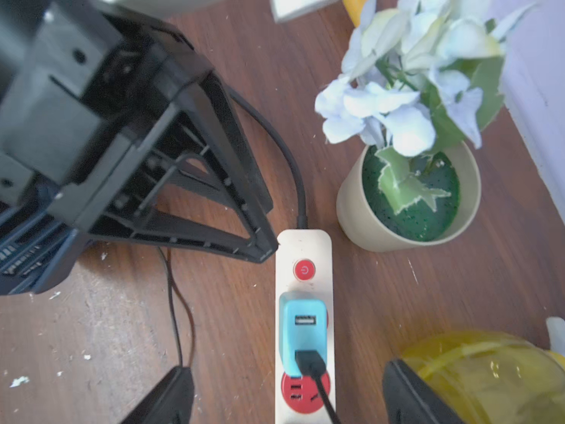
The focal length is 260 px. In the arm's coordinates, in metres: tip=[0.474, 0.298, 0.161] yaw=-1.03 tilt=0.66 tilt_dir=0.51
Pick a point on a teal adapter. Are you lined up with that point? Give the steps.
Teal adapter: pixel (301, 330)
Spot straight below the gripper: (273, 324)
Gap right in the picture ~ 0.018 m
Gap up in the picture ~ 0.004 m
Picture right, in the arm's axes = (cos(yaw), sin(yaw)) = (cos(-1.03), sin(-1.03)) = (0.515, -0.857)
Picture up, in the arm's axes = (-sin(yaw), cos(yaw)) = (0.857, 0.515)
Move = gap right * picture right + gap up * picture up = 0.018 * (0.515, -0.857) + 0.004 * (0.857, 0.515) = (0.013, -0.013) m
Goal = tip + move = (0.474, 0.298) + (0.013, -0.013) = (0.487, 0.285) m
Length of the move = sqrt(0.013**2 + (-0.013)**2) = 0.018 m
Lined up (within 0.02 m)? 0.018 < 0.02, so yes
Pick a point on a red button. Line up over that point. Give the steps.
Red button: pixel (304, 270)
Spot straight below the gripper: (273, 324)
Gap right in the picture ~ 0.024 m
Gap up in the picture ~ 0.042 m
Picture right, in the arm's axes = (cos(yaw), sin(yaw)) = (cos(-1.03), sin(-1.03)) = (0.515, -0.857)
Picture up, in the arm's axes = (-sin(yaw), cos(yaw)) = (0.857, 0.515)
Move = gap right * picture right + gap up * picture up = 0.024 * (0.515, -0.857) + 0.042 * (0.857, 0.515) = (0.048, 0.001) m
Goal = tip + move = (0.474, 0.298) + (0.048, 0.001) = (0.522, 0.299) m
Length of the move = sqrt(0.048**2 + 0.001**2) = 0.048 m
Already lined up (within 0.02 m)? 0.048 >= 0.02, so no
